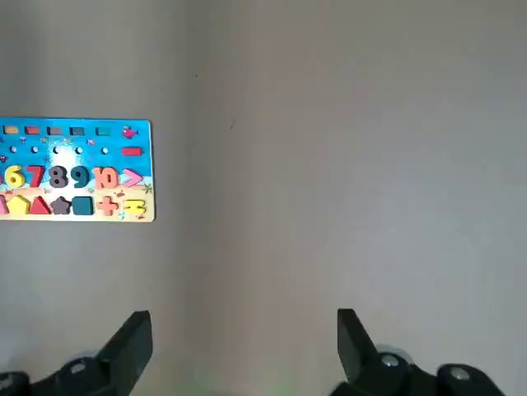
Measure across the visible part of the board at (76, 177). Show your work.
Actual size ≈ 17.8 cm
Opposite edges: (76, 220), (78, 119)
Size in the image = √((78 - 76)² + (220 - 119)²) = 101 px
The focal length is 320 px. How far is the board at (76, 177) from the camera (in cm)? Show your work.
Distance = focal length · actual size / size in the image = 320 · 17.8 / 101 = 56.4 cm
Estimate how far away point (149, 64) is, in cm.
52.4
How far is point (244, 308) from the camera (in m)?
0.60
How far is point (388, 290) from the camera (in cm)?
59.6
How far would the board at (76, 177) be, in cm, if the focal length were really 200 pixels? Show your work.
Distance = focal length · actual size / size in the image = 200 · 17.8 / 101 = 35.2 cm
